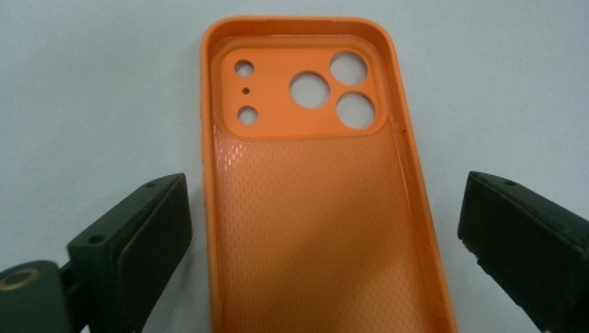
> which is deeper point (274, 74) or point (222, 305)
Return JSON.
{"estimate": "point (274, 74)"}
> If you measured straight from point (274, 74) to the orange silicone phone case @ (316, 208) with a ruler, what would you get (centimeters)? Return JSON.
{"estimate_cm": 5.7}
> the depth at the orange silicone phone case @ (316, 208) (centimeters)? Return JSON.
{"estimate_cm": 11.2}
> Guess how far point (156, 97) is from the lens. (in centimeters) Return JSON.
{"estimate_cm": 11.7}
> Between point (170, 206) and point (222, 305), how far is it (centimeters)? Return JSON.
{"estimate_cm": 4.1}
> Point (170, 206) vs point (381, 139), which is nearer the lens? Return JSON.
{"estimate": "point (170, 206)"}
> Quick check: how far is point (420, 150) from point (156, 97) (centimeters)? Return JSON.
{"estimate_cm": 10.9}
